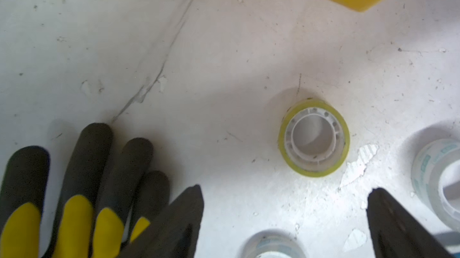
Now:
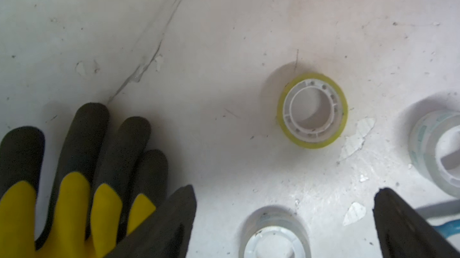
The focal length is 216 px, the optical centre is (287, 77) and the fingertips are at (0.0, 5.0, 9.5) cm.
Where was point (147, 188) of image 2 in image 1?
[148, 210]
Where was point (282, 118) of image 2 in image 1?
[283, 145]
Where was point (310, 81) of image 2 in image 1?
[312, 108]
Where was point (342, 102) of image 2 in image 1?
[344, 131]
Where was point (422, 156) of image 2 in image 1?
[425, 187]
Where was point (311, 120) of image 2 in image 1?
[312, 145]
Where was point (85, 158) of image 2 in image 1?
[88, 180]
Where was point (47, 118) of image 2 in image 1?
[53, 135]
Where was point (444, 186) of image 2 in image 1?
[447, 220]
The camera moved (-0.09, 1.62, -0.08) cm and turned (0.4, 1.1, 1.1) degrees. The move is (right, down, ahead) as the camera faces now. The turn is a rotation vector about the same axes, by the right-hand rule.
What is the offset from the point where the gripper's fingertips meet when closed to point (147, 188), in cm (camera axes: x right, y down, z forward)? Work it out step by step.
In image 1: (148, 210)
Lens distortion: small
Without the rotation = (148, 210) rotated by (-0.4, -1.1, -1.1) degrees = (144, 217)
Disparity in y = 217 - 188 = 29 px
Pixels from centre = 217 - 77 = 140 px
Depth = (focal length · move down - pixels from centre · move ahead) / disparity = (216 · 1.62 - 140 · (-0.08)) / 29 = (349.92 - (-11.2)) / 29 = 361.12 / 29 = 12.5 cm
Right of the camera ≈ -8.1 cm
Down from the camera ≈ 6.0 cm
Offset = (right, down, depth) - fingertips = (-8.1, 6.0, 12.5) - (0.0, 5.0, 9.5) = (-8.1, 1.0, 3.0) cm
Would the fingertips close on that exact spot? no
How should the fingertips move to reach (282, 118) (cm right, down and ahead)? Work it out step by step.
In image 1: (283, 145)
Lens distortion: small, but non-square pixels can throw off triangulation
Depth ≈ 13.6 cm
Right of the camera ≈ -0.3 cm
Down from the camera ≈ 2.4 cm
Offset = (right, down, depth) - fingertips = (-0.3, 2.4, 13.6) - (0.0, 5.0, 9.5) = (-0.3, -2.6, 4.1) cm
Would the fingertips close on that exact spot? no
